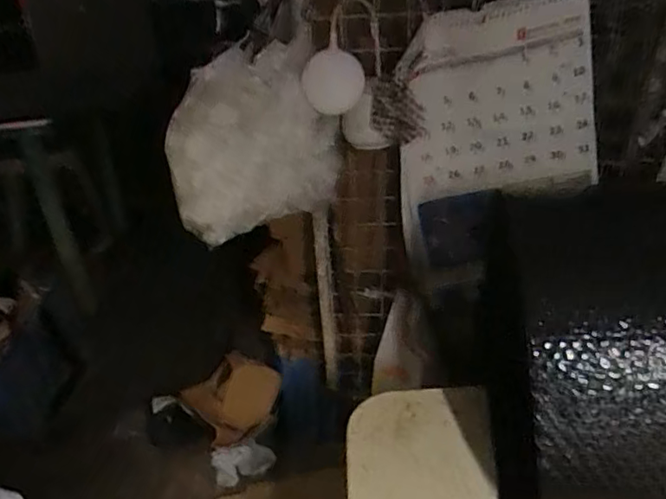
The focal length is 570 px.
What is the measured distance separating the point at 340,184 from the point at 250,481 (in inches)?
29.92

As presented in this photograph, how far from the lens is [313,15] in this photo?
0.86m

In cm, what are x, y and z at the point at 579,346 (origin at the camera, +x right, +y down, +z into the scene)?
(21.1, 8.3, 48.5)

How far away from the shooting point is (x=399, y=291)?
1.11 metres

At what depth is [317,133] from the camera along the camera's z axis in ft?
2.81

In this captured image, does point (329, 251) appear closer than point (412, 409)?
No

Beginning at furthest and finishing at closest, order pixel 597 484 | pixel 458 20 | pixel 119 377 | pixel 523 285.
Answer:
pixel 119 377, pixel 523 285, pixel 458 20, pixel 597 484

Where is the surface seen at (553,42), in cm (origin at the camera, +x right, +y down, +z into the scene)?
(31.8, -29.8, 82.8)

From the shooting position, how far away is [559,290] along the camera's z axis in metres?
0.99

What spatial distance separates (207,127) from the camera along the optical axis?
790 millimetres

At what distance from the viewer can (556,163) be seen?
903mm

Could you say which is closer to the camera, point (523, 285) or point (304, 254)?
point (523, 285)

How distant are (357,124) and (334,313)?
1.439 ft

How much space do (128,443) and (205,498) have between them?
301mm

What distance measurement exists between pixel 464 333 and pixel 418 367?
0.390ft

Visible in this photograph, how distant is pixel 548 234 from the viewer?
94.3 centimetres

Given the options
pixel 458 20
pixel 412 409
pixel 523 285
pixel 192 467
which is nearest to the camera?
pixel 412 409

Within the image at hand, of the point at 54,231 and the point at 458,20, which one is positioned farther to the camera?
the point at 54,231

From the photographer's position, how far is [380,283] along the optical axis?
112.3cm

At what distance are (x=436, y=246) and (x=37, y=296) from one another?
131.4 centimetres

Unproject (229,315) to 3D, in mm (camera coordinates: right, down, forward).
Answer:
(-422, 269, 2310)

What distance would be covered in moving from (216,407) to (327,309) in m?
0.54

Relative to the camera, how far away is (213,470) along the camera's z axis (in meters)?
1.33
